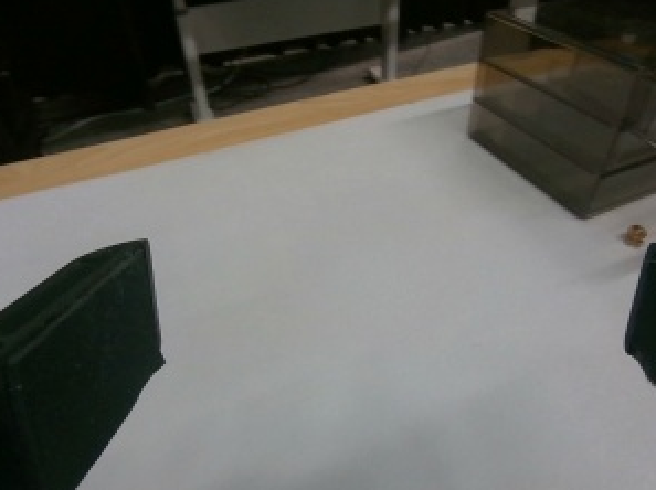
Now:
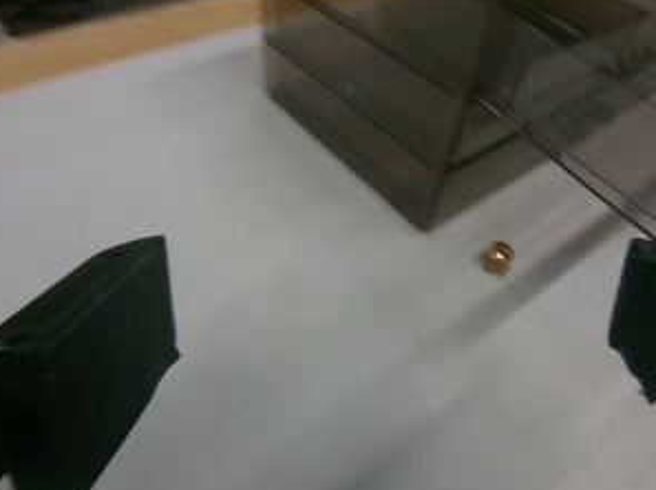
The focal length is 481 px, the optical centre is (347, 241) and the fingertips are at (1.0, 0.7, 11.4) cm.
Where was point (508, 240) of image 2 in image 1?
[644, 229]
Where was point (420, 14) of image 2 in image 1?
[590, 82]
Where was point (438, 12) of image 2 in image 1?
[601, 80]
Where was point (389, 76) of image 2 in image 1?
[566, 118]
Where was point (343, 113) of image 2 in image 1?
[528, 145]
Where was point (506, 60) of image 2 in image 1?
[645, 106]
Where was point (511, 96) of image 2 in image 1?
[647, 126]
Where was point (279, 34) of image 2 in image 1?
[483, 96]
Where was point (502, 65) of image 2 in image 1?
[642, 109]
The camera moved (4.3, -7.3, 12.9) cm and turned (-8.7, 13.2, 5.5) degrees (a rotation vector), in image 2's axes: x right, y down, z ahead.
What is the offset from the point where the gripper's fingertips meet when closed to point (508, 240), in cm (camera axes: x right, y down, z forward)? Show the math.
In image 1: (644, 229)
Lens distortion: small
Without the rotation = (644, 229) rotated by (8.7, -13.2, -5.5) degrees = (506, 139)
Parallax in y = 139 - 240 = -101 px
Pixels from centre = 139 - 241 = -102 px
Depth = (focal length · move down - pixels from centre · move ahead) / parallax = (481 · (-7.3) - (-102) · 12.9) / (-101) = (-3511.3 - (-1315.8)) / (-101) = -2195.5 / (-101) = 21.7 cm
Right of the camera = (x - centre x) · depth / focal length = (508 - 347) · 21.7 / 481 = 7.3 cm
Down from the camera = (y - centre y) · depth / focal length = (240 - 241) · 21.7 / 481 = 0.0 cm
Offset = (right, down, depth) - fingertips = (7.3, 0.0, 21.7) - (1.0, 0.7, 11.4) = (6.3, -0.7, 10.3) cm
If I closed now, would that point be between the fingertips? no
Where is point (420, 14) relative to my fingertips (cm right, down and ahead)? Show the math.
In image 1: (590, 82)
Lens distortion: small, but there's too little parallax to triangulate reliably
Depth by eye ≈ 16.4 cm
Right of the camera = (x - centre x) · depth / focal length = (420 - 347) · 16.4 / 481 = 2.5 cm
Down from the camera = (y - centre y) · depth / focal length = (14 - 241) · 16.4 / 481 = -7.7 cm
Offset = (right, down, depth) - fingertips = (2.5, -7.7, 16.4) - (1.0, 0.7, 11.4) = (1.5, -8.4, 5.0) cm
If I closed now, would that point be between the fingertips? no
